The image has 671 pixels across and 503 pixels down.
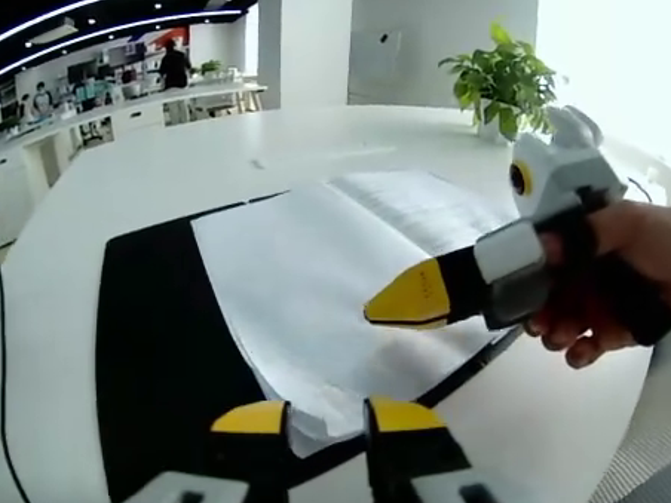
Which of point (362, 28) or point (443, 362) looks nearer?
point (443, 362)

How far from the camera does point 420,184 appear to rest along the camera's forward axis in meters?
0.439

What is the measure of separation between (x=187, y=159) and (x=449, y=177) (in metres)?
0.492

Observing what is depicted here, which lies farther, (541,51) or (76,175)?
(541,51)

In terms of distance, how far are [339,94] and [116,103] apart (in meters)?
2.262

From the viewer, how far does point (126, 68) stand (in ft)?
10.989

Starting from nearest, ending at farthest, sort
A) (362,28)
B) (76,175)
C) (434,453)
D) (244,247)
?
(434,453)
(244,247)
(76,175)
(362,28)

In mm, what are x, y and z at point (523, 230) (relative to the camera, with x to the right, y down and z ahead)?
(90, -10, 130)

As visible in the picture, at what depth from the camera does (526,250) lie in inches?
5.00

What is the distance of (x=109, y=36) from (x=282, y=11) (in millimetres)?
5227

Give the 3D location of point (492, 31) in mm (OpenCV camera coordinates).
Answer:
(502, -698, 716)

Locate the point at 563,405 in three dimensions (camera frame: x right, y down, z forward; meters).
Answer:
(0.164, 0.108, 0.158)

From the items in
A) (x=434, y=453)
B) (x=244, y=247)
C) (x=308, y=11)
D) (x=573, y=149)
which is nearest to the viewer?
(x=434, y=453)

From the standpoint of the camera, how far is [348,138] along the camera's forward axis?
682mm

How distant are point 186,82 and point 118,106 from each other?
2.046 m

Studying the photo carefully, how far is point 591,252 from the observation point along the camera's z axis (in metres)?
0.120

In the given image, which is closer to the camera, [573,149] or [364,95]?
[573,149]

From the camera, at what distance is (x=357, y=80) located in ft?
11.209

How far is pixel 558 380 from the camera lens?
177mm

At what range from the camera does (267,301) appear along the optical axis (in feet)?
0.778

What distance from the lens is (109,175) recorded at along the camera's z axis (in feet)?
1.637

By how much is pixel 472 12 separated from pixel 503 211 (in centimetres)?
281.8

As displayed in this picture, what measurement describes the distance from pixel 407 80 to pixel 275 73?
4.410 ft
